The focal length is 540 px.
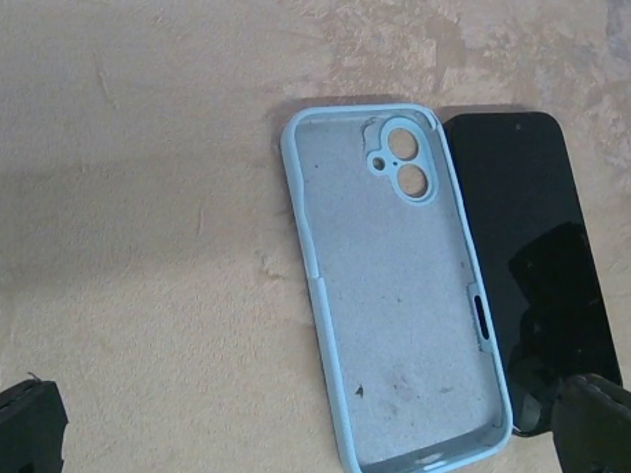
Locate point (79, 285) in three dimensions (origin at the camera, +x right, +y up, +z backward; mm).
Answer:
(-82, -17, -183)

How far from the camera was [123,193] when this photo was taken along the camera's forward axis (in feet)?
0.640

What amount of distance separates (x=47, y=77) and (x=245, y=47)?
0.080 m

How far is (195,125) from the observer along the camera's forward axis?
0.692 ft

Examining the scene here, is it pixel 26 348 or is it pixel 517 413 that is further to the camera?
pixel 517 413

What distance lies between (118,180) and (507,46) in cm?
21.5

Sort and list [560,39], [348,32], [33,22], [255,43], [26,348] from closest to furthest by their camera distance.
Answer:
[26,348] → [33,22] → [255,43] → [348,32] → [560,39]

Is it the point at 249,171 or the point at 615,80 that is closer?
the point at 249,171

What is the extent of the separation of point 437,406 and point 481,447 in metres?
0.025

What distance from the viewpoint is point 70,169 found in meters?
0.189

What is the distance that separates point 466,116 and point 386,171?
0.051 m

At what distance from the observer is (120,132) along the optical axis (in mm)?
199

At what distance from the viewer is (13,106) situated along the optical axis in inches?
7.32

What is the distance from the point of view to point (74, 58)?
7.77 inches

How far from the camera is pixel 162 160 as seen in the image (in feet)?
0.666

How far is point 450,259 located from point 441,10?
0.132 m

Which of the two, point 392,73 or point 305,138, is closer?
point 305,138

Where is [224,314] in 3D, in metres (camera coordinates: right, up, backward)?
(-0.034, -0.029, -0.201)

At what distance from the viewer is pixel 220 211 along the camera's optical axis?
208 mm

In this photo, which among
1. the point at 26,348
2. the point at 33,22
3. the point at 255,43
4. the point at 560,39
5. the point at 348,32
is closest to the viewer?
the point at 26,348

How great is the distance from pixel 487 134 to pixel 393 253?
3.10 inches

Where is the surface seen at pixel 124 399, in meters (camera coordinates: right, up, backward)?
(-0.065, -0.055, -0.182)

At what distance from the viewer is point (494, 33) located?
28.5 centimetres
